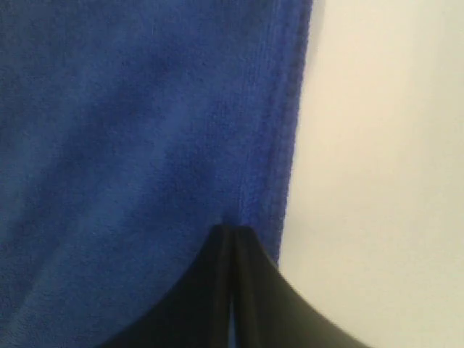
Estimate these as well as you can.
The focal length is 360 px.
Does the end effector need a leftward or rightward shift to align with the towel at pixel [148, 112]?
The lateral correction needed for the towel at pixel [148, 112] is to the left.

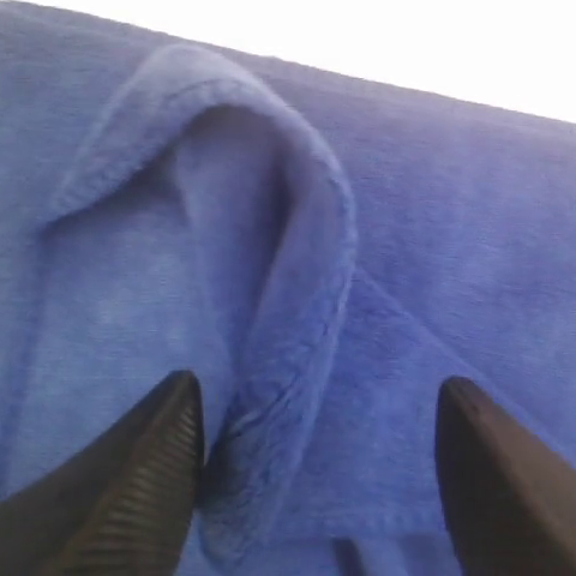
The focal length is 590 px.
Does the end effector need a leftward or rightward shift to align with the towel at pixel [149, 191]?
The lateral correction needed for the towel at pixel [149, 191] is to the left.

